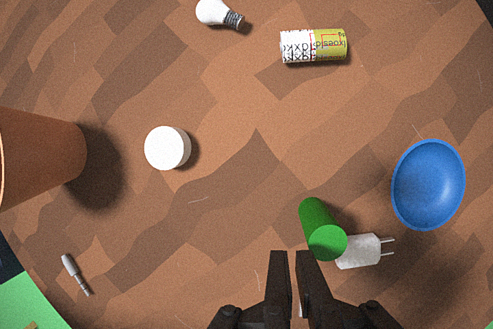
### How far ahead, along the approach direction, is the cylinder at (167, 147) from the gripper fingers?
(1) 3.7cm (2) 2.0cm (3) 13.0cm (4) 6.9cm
4

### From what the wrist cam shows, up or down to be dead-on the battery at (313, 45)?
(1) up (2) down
1

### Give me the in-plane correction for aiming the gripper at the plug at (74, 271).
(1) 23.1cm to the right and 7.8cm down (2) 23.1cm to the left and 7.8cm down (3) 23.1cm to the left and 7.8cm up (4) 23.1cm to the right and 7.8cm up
2

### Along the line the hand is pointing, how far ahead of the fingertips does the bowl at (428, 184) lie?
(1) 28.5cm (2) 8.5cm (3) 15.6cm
2

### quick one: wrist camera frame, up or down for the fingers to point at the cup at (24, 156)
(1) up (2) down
1

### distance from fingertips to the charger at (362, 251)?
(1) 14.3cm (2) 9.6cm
2

